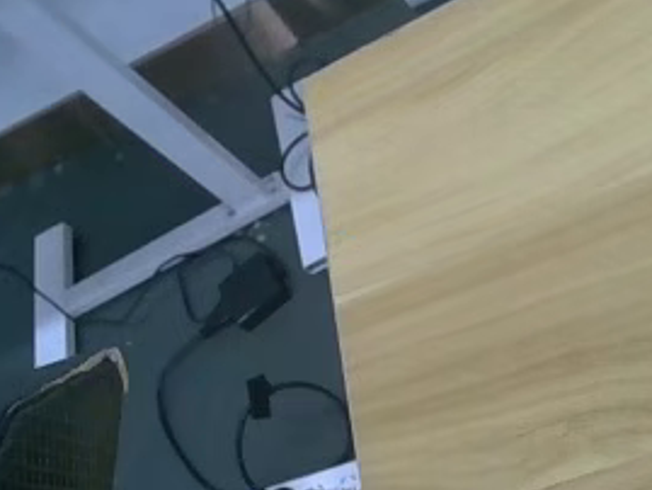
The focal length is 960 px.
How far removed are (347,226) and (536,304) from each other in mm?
77

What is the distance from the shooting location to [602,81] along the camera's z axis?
294 millimetres

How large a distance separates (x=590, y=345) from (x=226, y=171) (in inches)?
30.48

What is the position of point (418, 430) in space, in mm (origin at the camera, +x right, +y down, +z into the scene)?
(28, 53, 268)

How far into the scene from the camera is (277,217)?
3.598ft

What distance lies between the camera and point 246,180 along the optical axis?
1018 mm

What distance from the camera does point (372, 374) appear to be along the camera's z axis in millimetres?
286

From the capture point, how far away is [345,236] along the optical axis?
0.319 m

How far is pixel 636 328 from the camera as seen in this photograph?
0.816 feet

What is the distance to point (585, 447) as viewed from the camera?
0.788 ft

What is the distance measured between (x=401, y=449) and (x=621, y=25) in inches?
5.99

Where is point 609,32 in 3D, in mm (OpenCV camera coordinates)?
(92, -68, 303)

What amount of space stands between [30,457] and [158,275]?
3.529 ft

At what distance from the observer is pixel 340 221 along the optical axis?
1.064 feet

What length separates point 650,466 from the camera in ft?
0.752

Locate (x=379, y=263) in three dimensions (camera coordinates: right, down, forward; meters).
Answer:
(0.019, 0.006, 0.306)

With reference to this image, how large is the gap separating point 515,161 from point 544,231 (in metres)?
0.029
